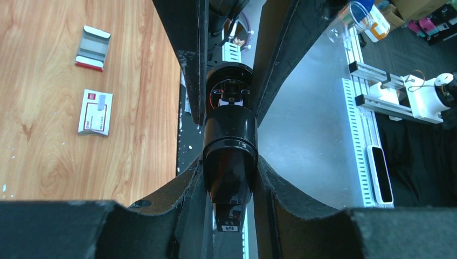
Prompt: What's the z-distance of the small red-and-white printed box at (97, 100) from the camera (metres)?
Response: 0.349 m.

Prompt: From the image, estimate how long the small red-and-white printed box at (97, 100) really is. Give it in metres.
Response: 0.065 m.

